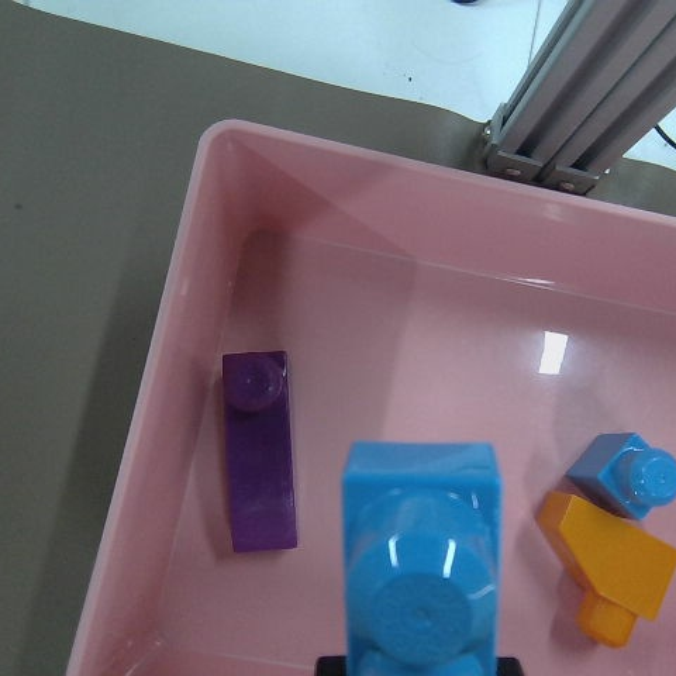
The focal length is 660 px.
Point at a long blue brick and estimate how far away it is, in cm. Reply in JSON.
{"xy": [421, 556], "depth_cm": 12.6}
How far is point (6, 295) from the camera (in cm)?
34.7
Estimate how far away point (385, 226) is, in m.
0.34
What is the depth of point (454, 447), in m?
0.16
